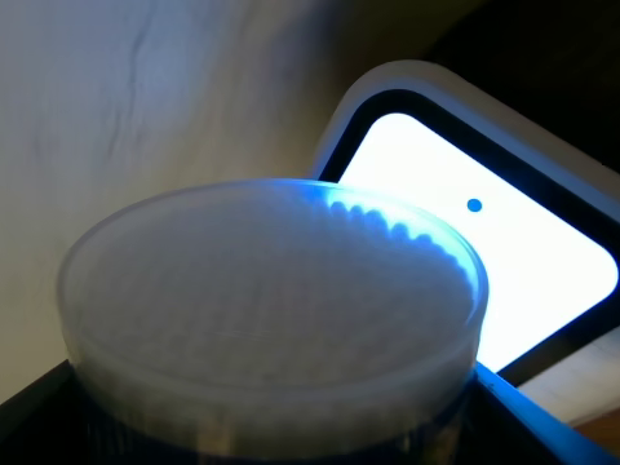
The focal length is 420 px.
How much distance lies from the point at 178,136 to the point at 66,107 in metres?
0.04

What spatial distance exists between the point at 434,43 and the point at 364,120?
89 mm

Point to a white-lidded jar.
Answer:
[271, 284]

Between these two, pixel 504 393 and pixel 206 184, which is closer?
pixel 504 393

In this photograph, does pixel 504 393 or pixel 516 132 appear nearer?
pixel 504 393

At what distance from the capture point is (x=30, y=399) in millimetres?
63

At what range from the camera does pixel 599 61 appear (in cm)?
15.5

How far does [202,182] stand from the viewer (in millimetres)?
200

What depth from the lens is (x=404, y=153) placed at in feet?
0.40

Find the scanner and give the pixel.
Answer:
[478, 246]

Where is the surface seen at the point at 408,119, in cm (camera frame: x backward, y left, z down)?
(-12.0, -2.7, -3.1)

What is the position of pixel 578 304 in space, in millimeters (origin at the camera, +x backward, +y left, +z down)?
(-105, -63, 17)

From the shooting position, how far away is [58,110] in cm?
13.1

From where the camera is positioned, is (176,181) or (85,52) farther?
(176,181)

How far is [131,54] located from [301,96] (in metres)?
0.07

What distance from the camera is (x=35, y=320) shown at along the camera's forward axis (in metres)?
0.24

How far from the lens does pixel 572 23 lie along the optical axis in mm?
159

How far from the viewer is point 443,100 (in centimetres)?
11.1

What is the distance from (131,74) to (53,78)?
2.4cm
